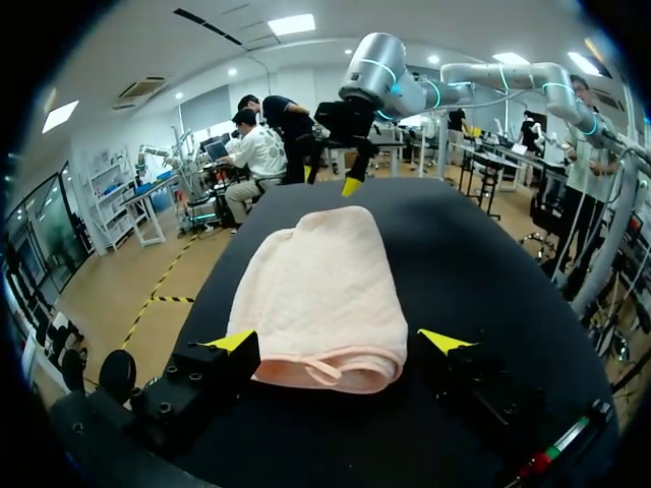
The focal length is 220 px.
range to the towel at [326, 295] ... 0.28 m
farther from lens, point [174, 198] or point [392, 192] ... point [174, 198]
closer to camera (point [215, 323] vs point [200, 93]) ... point [215, 323]
